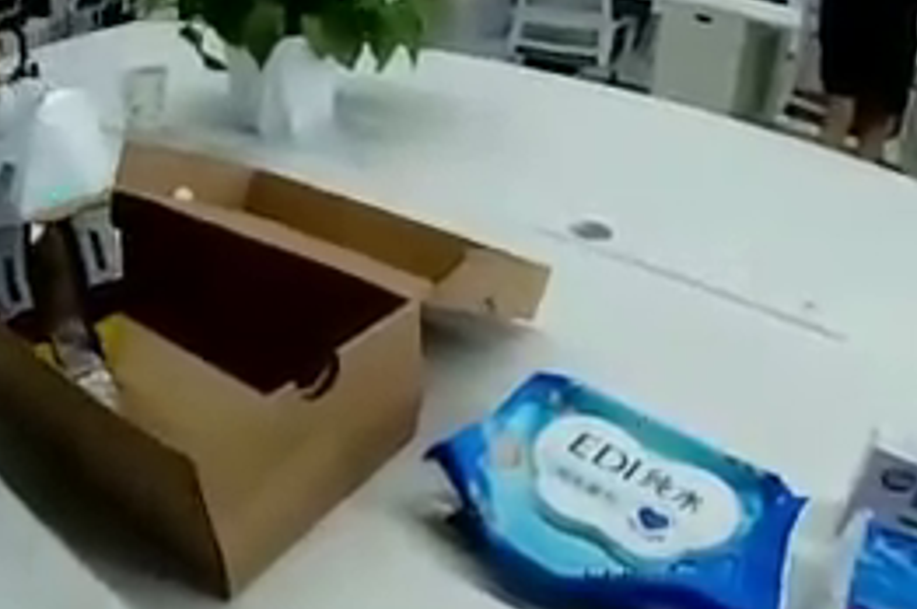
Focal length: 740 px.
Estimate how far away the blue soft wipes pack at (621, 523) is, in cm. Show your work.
Real span ≈ 17.4 cm
Edge pixels: (445, 440), (781, 599)
Span in pixels = √((781 − 445)² + (599 − 440)²) = 372 px
Depth = focal length × real span / span in pixels = 740 × 17.4 / 372 = 34.6 cm
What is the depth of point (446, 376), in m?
0.48
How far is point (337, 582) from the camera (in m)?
0.34
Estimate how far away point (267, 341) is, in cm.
45.2
